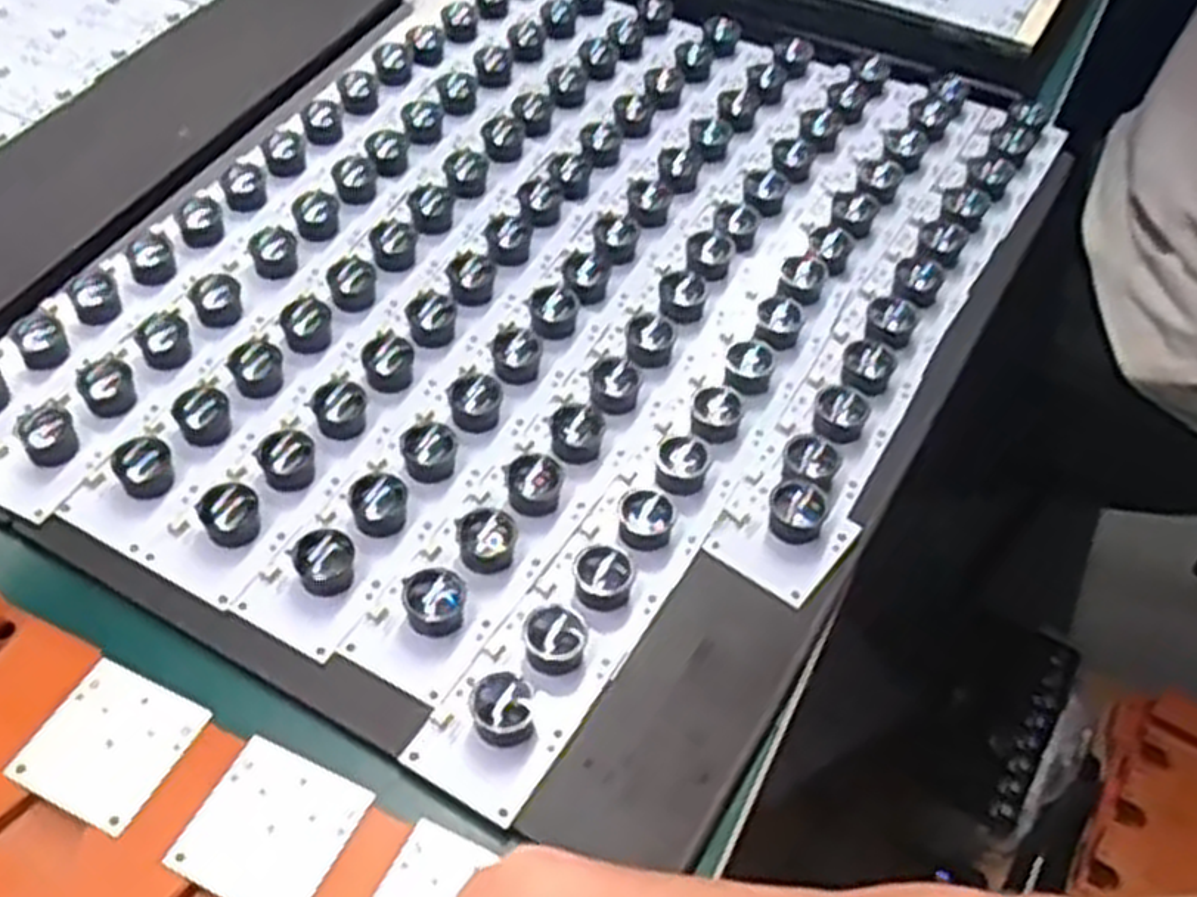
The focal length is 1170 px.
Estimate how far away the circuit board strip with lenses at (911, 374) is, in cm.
54.4
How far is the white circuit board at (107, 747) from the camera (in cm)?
36.4
